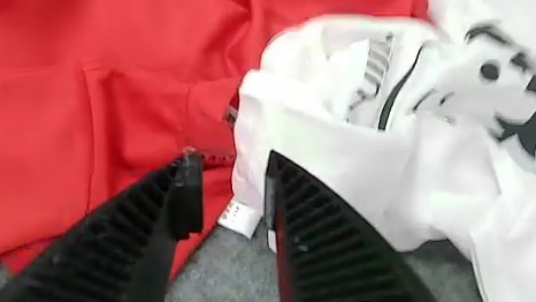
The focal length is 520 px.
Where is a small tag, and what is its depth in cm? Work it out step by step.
Position in the image: (237, 217)
Edges: (224, 210), (256, 226)
Span in pixels = sqrt((256 - 224)**2 + (226 - 210)**2) = 36 px
True span ~ 1.6 cm
Depth = focal length * true span / span in pixels = 520 * 1.6 / 36 = 23.1 cm
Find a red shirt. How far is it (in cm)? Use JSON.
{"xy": [15, 19], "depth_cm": 24.8}
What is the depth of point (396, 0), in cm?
32.4
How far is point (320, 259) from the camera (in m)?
0.094
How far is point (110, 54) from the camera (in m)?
0.259
